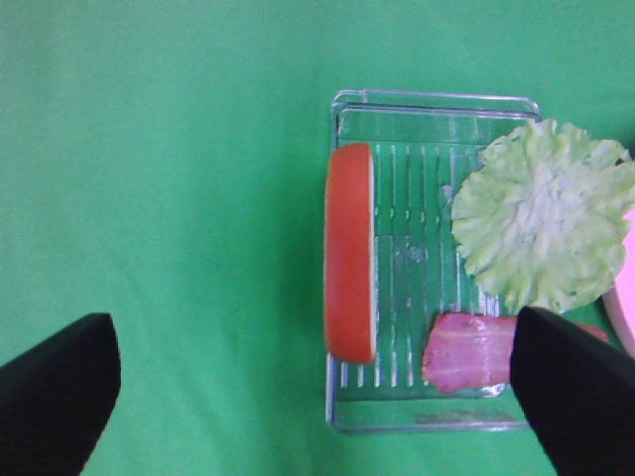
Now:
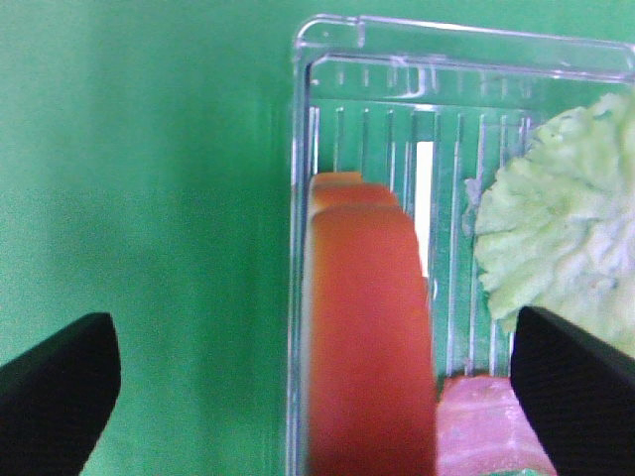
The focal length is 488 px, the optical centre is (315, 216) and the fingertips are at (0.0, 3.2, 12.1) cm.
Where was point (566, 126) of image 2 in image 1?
[498, 148]
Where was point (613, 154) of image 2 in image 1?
[523, 159]
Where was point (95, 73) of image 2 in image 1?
[229, 128]
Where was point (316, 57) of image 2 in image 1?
[341, 108]
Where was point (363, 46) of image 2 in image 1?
[366, 101]
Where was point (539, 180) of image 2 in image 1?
[487, 183]
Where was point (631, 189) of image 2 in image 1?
[535, 178]
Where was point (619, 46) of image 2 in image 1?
[519, 99]
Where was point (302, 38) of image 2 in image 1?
[334, 99]
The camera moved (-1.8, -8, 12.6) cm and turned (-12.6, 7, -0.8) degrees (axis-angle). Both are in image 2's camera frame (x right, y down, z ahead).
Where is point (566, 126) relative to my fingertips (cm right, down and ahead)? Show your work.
Match in image 1: (498, 148)
Lens distortion: small
Without the rotation = (498, 148) rotated by (12.6, -7, 0.8) degrees = (442, 40)
Shift in x = 442 - 566 = -124 px
Pixels from centre = 442 - 315 = 127 px
Depth = (focal length * move right - pixels from centre * move ahead) / shift = (488 * (-1.8) - 127 * 12.6) / (-124) = (-878.4 - 1600.2) / (-124) = -2478.6 / (-124) = 20.0 cm
Right of the camera ≈ 10.1 cm
Down from the camera ≈ -3.6 cm
Offset = (right, down, depth) - fingertips = (10.1, -3.6, 20.0) - (0.0, 3.2, 12.1) = (10.1, -6.8, 7.9) cm
Would closing now pinch that exact spot? no
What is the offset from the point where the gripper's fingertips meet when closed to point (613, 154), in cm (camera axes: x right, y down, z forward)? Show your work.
Match in image 1: (523, 159)
Lens distortion: small
Without the rotation = (523, 159) rotated by (12.6, -7, 0.8) degrees = (465, 53)
Shift in x = 465 - 613 = -148 px
Pixels from centre = 465 - 315 = 150 px
Depth = (focal length * move right - pixels from centre * move ahead) / shift = (488 * (-1.8) - 150 * 12.6) / (-148) = (-878.4 - 1890) / (-148) = -2768.4 / (-148) = 18.7 cm
Right of the camera = (x - centre x) * depth / focal length = (613 - 315) * 18.7 / 488 = 11.4 cm
Down from the camera = (y - centre y) * depth / focal length = (154 - 216) * 18.7 / 488 = -2.4 cm
Offset = (right, down, depth) - fingertips = (11.4, -2.4, 18.7) - (0.0, 3.2, 12.1) = (11.4, -5.6, 6.6) cm
Would closing now pinch that exact spot? no
